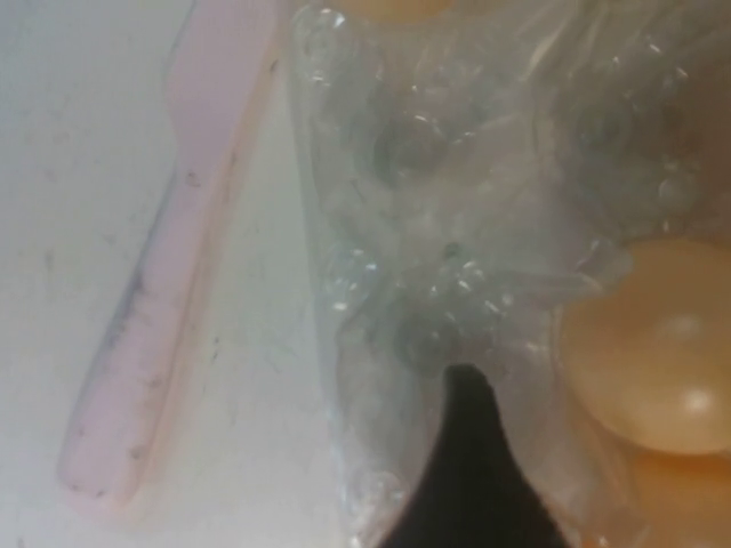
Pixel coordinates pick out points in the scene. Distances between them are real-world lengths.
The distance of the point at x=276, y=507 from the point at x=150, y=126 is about 10.7 cm.
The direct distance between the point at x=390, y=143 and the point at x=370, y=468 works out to 8.4 cm.
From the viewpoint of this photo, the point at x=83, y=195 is 18.2 cm away.
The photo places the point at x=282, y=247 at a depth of 18.0 cm.
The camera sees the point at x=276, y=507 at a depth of 18.8 cm.
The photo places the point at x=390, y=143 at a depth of 17.0 cm.
